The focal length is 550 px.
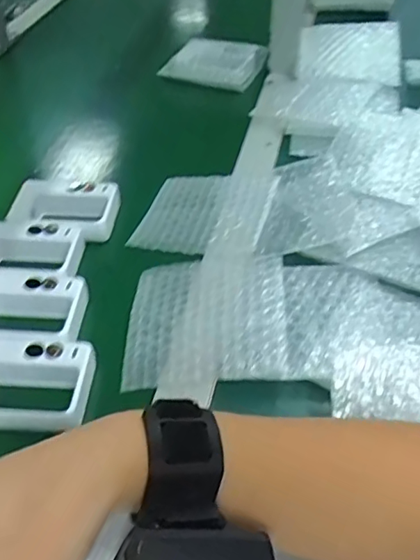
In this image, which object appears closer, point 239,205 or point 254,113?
point 239,205

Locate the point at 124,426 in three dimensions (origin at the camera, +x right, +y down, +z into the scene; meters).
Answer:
(-0.039, 0.067, 0.248)

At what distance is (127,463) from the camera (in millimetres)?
237

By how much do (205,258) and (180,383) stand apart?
131 mm

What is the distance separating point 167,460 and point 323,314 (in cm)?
23.1

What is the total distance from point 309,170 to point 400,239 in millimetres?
120

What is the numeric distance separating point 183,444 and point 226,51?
606 millimetres

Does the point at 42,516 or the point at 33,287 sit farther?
the point at 33,287

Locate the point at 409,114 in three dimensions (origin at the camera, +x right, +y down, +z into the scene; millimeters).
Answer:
(214, -178, 596)

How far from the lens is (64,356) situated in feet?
1.300

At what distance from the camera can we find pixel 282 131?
624mm

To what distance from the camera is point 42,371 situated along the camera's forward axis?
39.7cm

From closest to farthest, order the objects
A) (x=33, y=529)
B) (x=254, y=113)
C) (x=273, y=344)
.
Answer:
(x=33, y=529) → (x=273, y=344) → (x=254, y=113)

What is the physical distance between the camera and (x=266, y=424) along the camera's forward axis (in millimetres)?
279

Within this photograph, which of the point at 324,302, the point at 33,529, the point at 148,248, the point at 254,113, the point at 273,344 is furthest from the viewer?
the point at 254,113

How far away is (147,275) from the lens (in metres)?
0.479

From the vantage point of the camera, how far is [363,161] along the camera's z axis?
1.792 ft

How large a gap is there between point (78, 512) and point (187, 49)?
2.093 ft

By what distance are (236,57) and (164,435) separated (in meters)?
0.601

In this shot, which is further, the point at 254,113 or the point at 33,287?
the point at 254,113

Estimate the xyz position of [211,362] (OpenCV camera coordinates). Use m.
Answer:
(0.001, 0.059, 0.396)

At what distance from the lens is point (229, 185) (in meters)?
0.542

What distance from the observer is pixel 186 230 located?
1.658 feet
